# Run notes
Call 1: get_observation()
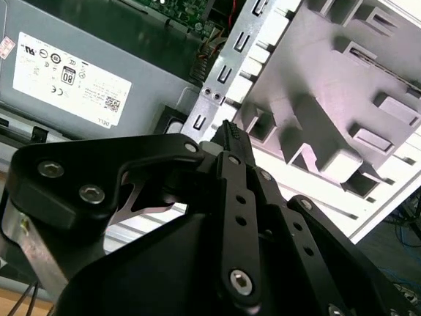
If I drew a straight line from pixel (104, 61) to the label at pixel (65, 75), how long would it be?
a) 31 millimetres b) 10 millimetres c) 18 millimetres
a) 31 millimetres
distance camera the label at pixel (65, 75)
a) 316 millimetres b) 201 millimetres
b) 201 millimetres
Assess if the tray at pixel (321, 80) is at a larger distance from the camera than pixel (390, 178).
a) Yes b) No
b) No
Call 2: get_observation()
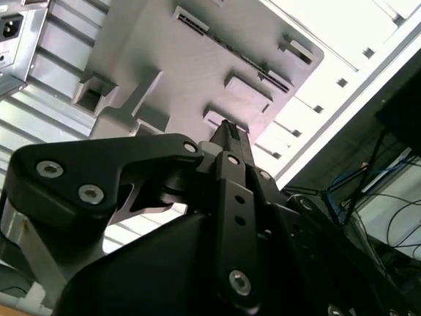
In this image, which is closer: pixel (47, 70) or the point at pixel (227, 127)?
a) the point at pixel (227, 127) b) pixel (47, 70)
a) the point at pixel (227, 127)
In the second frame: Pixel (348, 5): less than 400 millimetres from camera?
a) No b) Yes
b) Yes
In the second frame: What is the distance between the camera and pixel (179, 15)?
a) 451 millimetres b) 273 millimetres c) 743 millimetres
b) 273 millimetres
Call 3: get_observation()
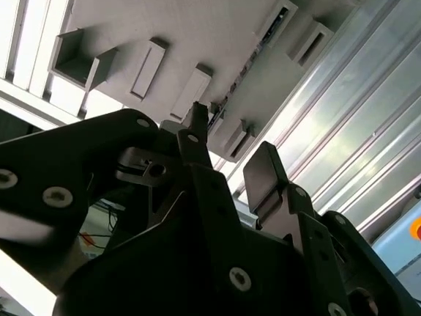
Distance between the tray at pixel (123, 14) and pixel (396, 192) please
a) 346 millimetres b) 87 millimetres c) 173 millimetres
a) 346 millimetres
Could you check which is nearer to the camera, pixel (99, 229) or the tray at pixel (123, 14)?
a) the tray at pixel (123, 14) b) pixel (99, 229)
a) the tray at pixel (123, 14)
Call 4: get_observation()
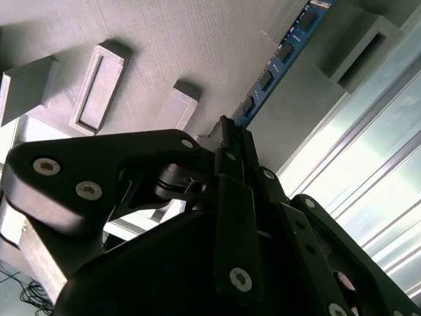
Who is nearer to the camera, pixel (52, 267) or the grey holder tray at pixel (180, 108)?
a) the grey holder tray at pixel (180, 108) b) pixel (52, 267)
b) pixel (52, 267)
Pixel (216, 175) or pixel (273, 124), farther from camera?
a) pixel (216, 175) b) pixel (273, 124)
b) pixel (273, 124)
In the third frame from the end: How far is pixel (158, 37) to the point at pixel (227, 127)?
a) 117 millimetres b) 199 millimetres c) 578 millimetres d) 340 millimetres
b) 199 millimetres
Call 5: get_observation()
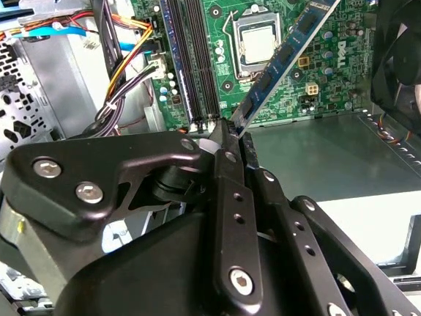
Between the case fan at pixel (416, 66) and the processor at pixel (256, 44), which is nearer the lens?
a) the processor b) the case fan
b) the case fan
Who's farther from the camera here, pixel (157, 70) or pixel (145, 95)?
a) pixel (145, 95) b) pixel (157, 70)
a) pixel (145, 95)
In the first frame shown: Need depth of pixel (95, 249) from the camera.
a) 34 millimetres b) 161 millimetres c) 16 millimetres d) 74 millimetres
d) 74 millimetres
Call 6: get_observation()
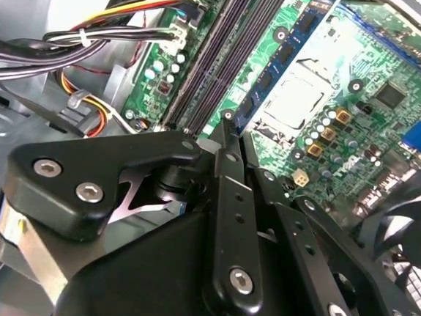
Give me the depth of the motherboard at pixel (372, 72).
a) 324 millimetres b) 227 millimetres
b) 227 millimetres
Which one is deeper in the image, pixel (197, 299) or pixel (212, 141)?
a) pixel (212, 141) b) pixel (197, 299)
a) pixel (212, 141)
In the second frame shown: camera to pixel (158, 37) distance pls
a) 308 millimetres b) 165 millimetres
a) 308 millimetres
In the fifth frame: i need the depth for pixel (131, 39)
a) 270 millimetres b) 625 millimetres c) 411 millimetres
a) 270 millimetres
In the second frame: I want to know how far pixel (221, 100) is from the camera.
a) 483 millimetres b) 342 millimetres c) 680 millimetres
b) 342 millimetres
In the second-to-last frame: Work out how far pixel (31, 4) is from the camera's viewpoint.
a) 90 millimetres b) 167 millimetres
b) 167 millimetres
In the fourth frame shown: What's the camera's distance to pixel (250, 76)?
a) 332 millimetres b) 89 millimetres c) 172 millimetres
c) 172 millimetres
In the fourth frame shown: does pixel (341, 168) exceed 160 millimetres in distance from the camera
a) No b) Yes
b) Yes
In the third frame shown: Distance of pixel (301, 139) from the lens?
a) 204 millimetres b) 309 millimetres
b) 309 millimetres
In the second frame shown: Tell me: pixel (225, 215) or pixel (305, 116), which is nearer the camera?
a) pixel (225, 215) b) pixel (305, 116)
a) pixel (225, 215)
